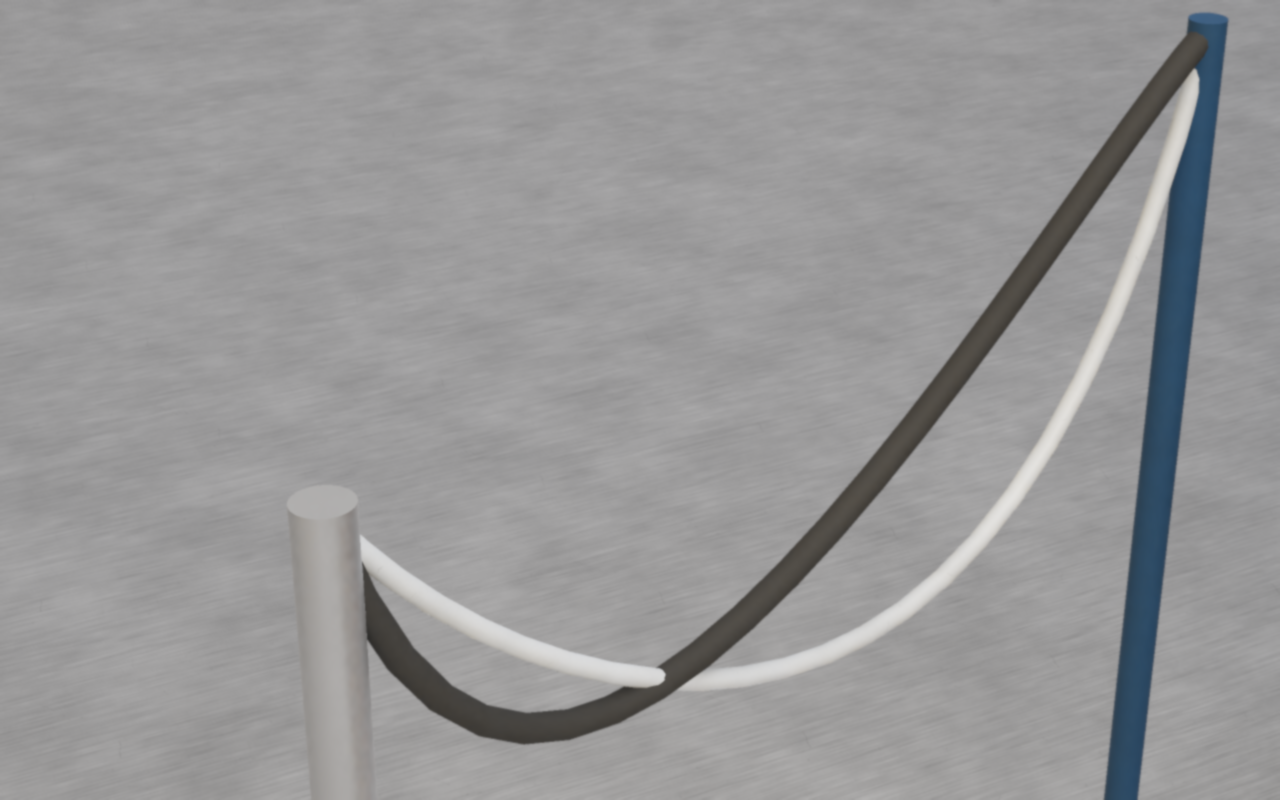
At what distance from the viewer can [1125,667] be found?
956 millimetres

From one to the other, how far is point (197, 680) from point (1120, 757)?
0.498 meters

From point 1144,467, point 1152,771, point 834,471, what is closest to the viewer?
point 1144,467

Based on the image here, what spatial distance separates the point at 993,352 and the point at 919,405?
2.581 ft

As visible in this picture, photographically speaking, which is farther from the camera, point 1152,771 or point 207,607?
point 207,607

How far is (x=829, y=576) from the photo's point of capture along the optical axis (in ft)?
4.278

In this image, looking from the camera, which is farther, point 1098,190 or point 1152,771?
point 1152,771

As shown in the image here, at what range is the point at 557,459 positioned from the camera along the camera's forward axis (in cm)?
143.2

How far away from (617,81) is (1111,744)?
3.988 feet

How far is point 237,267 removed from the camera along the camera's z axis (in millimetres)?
1706

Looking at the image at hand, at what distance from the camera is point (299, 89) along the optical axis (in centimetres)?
207.1

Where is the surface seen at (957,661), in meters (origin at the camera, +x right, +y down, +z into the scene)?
(0.170, 0.140, 1.225)

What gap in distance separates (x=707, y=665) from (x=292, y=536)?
0.184 metres

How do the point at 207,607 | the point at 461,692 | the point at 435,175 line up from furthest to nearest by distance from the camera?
1. the point at 435,175
2. the point at 207,607
3. the point at 461,692

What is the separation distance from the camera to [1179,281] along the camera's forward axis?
875 mm

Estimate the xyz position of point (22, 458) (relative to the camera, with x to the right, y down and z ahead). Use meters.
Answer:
(-0.388, 0.037, 1.435)

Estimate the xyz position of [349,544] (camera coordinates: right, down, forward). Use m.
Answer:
(-0.080, 0.040, 0.627)

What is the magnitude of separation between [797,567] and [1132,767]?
10.76 inches

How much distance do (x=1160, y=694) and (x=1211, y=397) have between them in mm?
363

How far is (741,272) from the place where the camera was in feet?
5.560

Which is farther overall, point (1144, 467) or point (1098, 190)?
point (1144, 467)

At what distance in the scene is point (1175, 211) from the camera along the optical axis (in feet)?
2.836

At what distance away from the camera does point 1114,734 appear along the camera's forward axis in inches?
38.31
